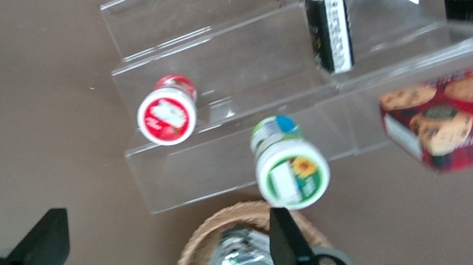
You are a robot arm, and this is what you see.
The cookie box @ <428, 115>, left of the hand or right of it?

right

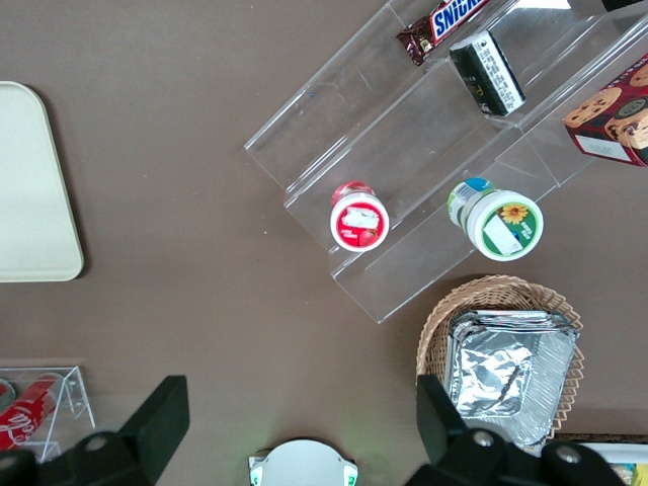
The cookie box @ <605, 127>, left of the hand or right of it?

right

